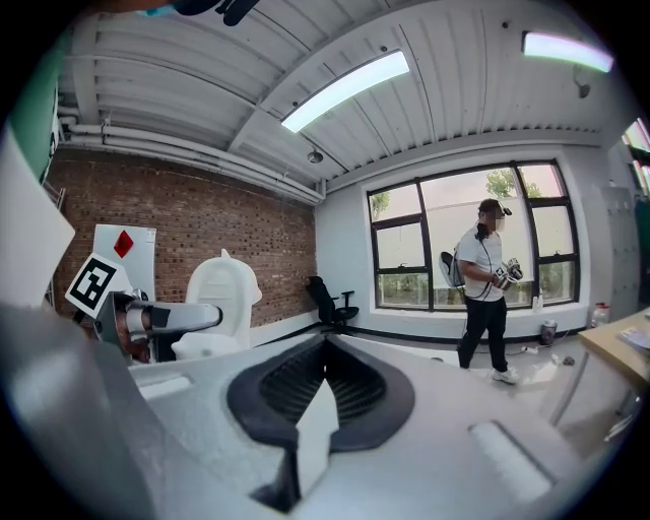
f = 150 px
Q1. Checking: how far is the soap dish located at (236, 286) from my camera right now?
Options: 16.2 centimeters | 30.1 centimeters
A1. 16.2 centimeters

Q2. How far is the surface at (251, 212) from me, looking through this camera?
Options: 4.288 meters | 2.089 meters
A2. 2.089 meters

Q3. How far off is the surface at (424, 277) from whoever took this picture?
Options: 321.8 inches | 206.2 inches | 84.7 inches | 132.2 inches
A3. 84.7 inches

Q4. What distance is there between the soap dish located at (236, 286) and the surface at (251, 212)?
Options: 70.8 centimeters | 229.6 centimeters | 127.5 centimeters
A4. 229.6 centimeters

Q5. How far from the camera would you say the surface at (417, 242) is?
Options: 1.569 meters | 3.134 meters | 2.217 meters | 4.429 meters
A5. 2.217 meters

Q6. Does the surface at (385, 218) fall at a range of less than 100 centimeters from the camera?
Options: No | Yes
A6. No

